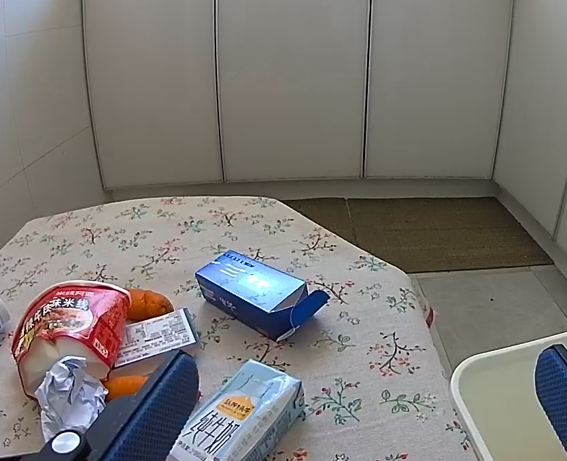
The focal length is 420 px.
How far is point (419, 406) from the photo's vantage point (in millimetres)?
296

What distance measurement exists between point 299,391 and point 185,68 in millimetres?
979

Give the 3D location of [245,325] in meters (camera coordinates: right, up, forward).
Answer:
(-0.039, -0.092, 0.405)

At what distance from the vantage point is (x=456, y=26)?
95.4 centimetres

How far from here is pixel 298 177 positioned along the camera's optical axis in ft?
3.930

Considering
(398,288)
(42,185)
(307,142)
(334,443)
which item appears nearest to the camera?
(334,443)

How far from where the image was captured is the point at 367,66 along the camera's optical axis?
1.031 metres

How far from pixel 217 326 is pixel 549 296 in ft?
2.454

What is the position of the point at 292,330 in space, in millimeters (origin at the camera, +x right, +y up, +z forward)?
(6, -85, 354)

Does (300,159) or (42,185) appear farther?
(300,159)

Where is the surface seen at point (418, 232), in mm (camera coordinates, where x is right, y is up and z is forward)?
(352, -4, 1059)

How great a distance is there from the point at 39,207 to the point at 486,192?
1.269 meters

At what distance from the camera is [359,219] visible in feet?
3.757

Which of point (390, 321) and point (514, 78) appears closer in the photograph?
point (390, 321)

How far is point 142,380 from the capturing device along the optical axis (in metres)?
0.316

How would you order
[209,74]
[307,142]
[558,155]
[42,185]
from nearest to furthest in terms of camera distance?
[558,155] → [42,185] → [209,74] → [307,142]

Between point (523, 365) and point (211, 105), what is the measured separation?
0.992 metres

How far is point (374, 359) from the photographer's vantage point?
34.9 cm

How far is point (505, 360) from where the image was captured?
33.0cm

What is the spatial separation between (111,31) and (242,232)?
2.720 feet

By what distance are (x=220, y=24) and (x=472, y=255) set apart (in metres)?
0.874

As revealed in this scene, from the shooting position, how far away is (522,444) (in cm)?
39.2

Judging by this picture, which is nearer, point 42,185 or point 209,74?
point 42,185
